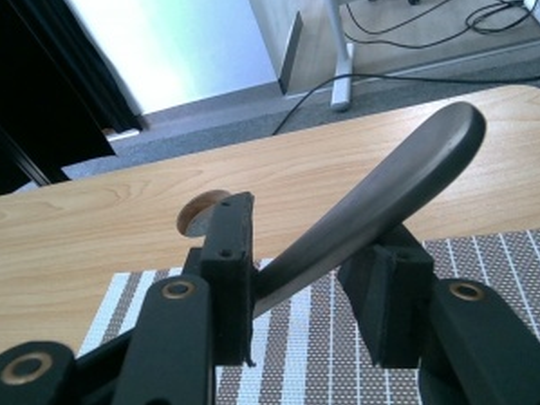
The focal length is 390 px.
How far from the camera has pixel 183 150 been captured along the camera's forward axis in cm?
168.6

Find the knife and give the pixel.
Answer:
(371,210)

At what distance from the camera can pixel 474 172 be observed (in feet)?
0.794

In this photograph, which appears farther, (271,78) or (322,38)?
(322,38)

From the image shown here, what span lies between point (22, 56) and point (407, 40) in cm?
145.0

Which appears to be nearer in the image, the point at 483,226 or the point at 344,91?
the point at 483,226

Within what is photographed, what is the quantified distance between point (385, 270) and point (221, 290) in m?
0.033

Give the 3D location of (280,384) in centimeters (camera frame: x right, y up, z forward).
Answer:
(0.5, -8.8, 18.8)

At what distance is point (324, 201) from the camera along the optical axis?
0.268m

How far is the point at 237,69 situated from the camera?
170.2 cm

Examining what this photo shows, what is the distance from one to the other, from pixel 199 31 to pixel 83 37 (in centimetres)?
52.9

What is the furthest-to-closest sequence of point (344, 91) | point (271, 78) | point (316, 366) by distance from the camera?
1. point (271, 78)
2. point (344, 91)
3. point (316, 366)

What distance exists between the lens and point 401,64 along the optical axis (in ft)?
5.116

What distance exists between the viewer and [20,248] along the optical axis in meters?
0.359

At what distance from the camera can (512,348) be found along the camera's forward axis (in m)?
0.057

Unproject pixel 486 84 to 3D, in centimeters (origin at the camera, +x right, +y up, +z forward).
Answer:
(71.5, 39.0, 130.1)

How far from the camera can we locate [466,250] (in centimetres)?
20.6

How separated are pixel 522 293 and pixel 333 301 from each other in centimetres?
8.9
